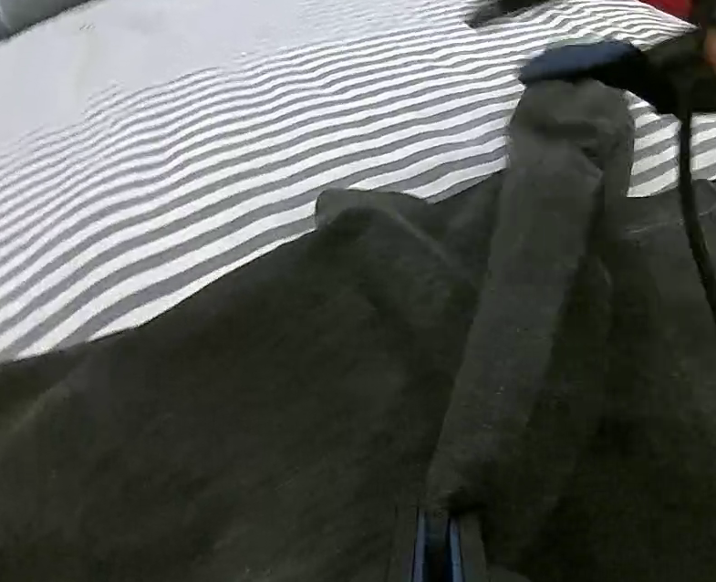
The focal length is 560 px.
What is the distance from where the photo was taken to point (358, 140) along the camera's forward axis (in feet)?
1.049

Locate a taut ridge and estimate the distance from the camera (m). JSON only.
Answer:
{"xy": [540, 271], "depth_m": 0.176}

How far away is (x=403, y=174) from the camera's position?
0.291 metres

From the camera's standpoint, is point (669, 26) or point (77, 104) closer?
point (77, 104)

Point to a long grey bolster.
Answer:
[2,6]

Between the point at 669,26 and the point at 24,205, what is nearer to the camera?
the point at 24,205

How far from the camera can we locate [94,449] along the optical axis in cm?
16.7

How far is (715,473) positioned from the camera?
158 mm

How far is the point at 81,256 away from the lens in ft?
0.859

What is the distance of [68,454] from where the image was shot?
0.166 metres

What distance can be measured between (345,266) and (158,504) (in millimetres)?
106

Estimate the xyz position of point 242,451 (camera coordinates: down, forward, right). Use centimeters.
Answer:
(4.9, 16.8, -3.7)

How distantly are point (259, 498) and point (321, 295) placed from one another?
75 millimetres

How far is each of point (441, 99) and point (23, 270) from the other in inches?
10.75

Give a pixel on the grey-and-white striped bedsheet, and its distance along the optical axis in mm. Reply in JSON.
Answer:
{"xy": [139, 125], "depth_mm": 366}

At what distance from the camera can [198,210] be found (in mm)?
281

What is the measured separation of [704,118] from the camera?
0.356 meters

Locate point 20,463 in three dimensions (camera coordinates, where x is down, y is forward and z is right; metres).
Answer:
(0.054, 0.164, -0.119)

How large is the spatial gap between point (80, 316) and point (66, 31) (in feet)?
2.069

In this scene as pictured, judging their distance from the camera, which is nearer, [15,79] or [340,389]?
[340,389]
